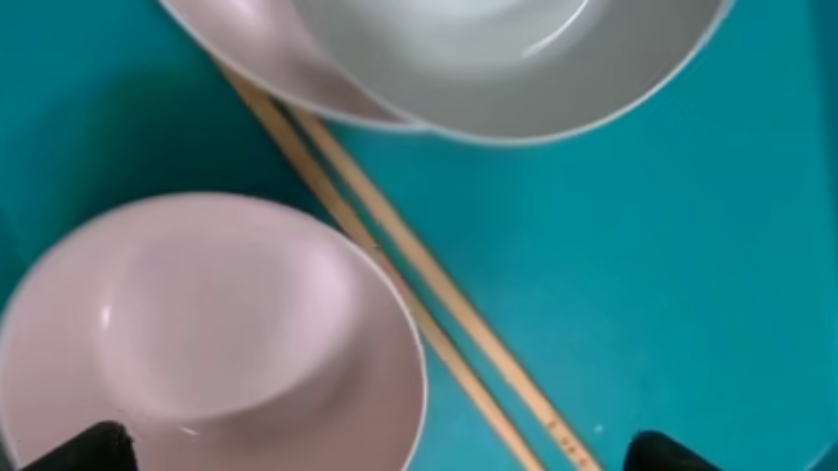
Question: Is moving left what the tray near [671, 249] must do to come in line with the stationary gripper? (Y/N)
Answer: Y.

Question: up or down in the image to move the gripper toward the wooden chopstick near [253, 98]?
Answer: Up.

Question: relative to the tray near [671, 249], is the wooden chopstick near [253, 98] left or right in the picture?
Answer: Left.

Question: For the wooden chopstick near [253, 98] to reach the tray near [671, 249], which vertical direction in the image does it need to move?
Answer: Down.

